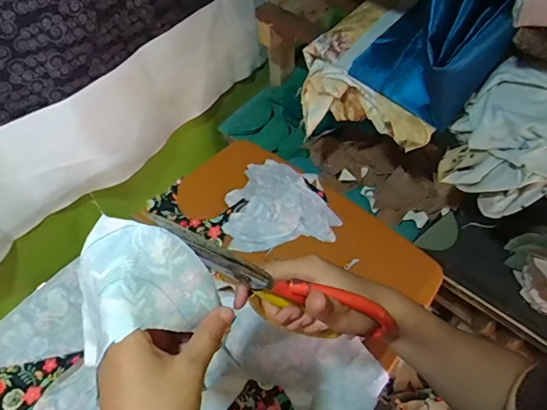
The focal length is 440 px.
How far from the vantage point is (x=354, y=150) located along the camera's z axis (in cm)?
92.6

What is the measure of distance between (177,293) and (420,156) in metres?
0.721

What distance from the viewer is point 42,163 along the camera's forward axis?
31.22 inches

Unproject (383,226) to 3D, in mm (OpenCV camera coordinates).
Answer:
(188, 37, 737)

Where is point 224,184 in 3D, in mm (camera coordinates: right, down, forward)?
(-100, -42, 896)

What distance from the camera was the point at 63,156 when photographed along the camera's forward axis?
812mm

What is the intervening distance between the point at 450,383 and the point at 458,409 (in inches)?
1.68

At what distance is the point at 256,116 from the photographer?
101.9 centimetres

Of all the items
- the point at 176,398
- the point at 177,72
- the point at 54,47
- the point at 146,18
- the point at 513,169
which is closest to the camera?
the point at 176,398

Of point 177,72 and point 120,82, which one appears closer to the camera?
point 120,82

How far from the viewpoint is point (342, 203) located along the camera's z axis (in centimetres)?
76.3

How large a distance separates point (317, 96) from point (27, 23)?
435 millimetres

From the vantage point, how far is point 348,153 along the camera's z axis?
36.39 inches

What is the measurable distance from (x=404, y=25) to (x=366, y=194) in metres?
0.333

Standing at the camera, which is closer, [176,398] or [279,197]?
[176,398]

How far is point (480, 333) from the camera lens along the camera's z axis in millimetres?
941

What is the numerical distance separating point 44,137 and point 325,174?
1.716 ft

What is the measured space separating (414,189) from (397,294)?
54.5 cm

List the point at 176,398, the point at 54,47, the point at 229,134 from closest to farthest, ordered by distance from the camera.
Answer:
the point at 176,398 → the point at 54,47 → the point at 229,134

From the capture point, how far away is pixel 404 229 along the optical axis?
33.43 inches

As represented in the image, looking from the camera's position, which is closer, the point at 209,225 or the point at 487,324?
the point at 209,225

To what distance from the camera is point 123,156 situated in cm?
89.3

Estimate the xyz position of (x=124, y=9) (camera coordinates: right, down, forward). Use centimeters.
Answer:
(-24.2, -31.9, 72.2)
